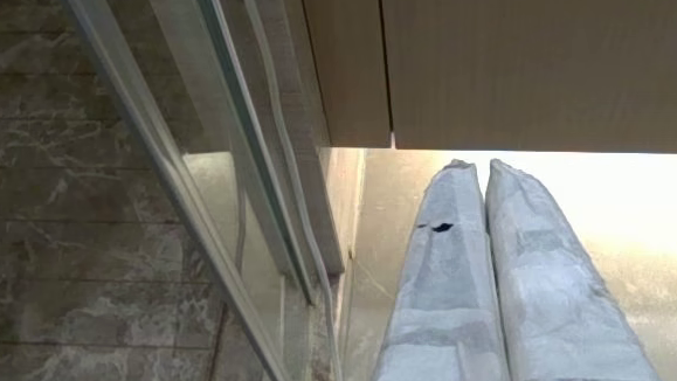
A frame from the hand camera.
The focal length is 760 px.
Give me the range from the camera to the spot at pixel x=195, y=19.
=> approximately 44.4 cm
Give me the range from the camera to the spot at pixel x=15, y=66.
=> approximately 101.6 cm
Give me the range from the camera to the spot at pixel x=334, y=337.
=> approximately 81.5 cm
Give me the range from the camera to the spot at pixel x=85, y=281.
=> approximately 83.9 cm
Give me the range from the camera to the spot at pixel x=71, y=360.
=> approximately 78.5 cm
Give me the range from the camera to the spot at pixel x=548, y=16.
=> approximately 56.7 cm
